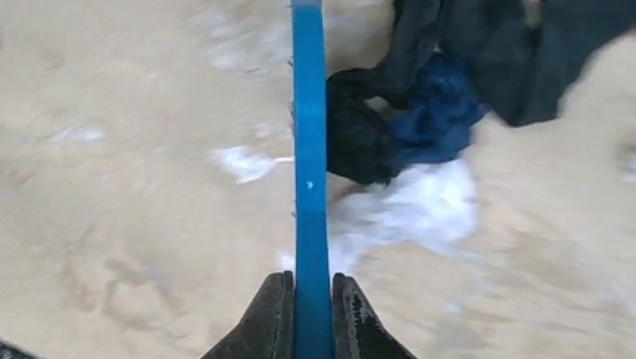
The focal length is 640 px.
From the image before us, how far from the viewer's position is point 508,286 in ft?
0.906

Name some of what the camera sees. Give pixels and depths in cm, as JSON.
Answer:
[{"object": "blue hand brush", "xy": [309, 143], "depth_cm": 13.3}]

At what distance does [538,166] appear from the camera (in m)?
0.256

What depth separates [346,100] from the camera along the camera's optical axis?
245 millimetres

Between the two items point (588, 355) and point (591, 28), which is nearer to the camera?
point (591, 28)

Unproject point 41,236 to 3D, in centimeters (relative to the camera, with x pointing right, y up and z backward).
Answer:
(-12.3, -2.5, -28.4)

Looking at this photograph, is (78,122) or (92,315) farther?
(92,315)

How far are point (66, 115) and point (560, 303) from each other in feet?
0.736

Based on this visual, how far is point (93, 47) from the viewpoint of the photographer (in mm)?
252

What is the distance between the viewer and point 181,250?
281 millimetres

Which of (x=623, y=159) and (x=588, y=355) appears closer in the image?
(x=623, y=159)

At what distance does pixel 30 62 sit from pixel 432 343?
209 millimetres

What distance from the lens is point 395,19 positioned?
235 mm

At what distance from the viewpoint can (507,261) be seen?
0.272 metres

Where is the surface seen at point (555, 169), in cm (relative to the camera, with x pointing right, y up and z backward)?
(9.5, 0.4, -25.6)

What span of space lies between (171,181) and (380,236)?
9.1 cm

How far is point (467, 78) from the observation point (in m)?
0.240

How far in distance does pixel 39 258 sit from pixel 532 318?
223 mm
